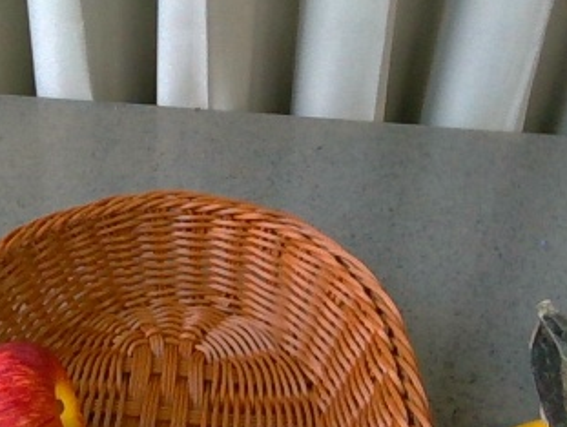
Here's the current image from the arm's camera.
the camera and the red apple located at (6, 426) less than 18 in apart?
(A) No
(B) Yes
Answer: (B) Yes
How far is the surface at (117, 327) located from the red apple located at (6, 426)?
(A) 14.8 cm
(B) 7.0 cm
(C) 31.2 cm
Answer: (A) 14.8 cm
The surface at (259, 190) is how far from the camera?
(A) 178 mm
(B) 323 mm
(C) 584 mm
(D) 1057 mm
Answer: (C) 584 mm
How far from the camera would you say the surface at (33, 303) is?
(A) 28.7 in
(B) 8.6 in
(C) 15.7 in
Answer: (C) 15.7 in
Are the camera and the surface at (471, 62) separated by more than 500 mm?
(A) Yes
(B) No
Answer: (A) Yes
